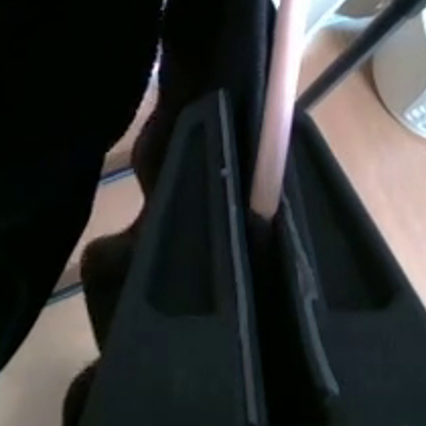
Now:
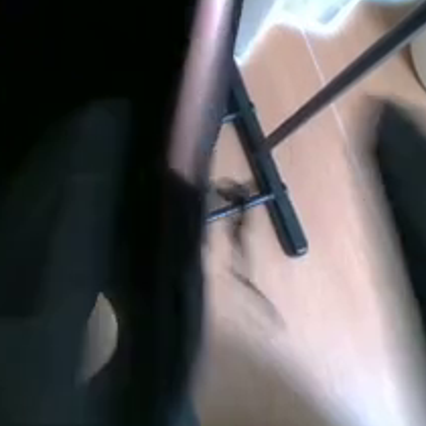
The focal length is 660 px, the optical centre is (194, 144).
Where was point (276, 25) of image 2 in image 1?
hidden
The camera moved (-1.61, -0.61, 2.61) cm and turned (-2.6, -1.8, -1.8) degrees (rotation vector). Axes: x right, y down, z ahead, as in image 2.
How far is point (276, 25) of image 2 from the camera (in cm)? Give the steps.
In image 1: hidden, so can't triangulate
Estimated depth: about 131.3 cm
